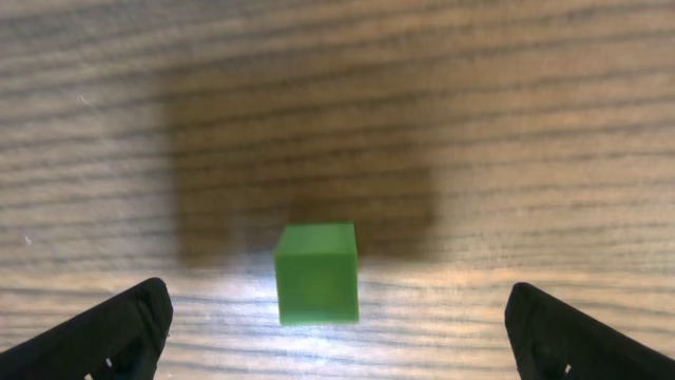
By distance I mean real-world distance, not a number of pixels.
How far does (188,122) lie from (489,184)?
0.11 metres

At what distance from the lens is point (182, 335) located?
142 mm

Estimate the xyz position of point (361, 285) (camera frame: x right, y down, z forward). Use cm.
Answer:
(0.9, 3.6, 13.5)

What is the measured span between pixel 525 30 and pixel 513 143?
0.120 ft

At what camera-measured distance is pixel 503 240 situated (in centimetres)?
12.9

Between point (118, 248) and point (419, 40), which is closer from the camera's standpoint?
point (419, 40)

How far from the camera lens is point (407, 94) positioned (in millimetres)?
117

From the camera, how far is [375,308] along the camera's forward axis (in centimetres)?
13.8

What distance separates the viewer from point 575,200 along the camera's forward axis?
0.407 ft

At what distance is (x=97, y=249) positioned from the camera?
133 mm

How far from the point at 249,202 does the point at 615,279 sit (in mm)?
142

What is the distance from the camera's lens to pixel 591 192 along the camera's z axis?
123 mm

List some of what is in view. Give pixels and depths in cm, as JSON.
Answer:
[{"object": "green cube", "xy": [317, 273], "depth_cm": 9.7}]

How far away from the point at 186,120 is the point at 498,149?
11.0 cm

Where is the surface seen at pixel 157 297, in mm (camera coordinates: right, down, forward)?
(-52, 30, 98)

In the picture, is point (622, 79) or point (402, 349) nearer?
point (622, 79)

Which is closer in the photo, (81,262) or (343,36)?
(343,36)

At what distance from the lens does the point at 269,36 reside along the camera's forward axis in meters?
0.11
